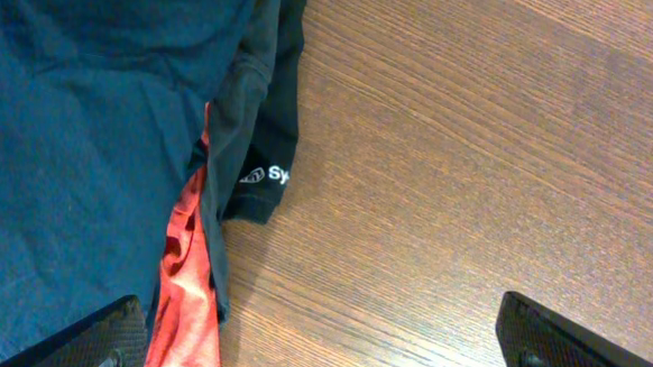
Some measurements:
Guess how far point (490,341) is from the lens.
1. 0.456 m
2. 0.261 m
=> 2. 0.261 m
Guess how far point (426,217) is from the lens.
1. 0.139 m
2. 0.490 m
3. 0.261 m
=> 3. 0.261 m
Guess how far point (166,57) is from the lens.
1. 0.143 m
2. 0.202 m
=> 2. 0.202 m
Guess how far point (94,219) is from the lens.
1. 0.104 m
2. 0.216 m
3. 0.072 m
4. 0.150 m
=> 2. 0.216 m
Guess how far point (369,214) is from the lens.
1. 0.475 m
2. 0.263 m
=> 2. 0.263 m
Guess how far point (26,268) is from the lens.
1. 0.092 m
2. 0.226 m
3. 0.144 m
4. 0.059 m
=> 2. 0.226 m
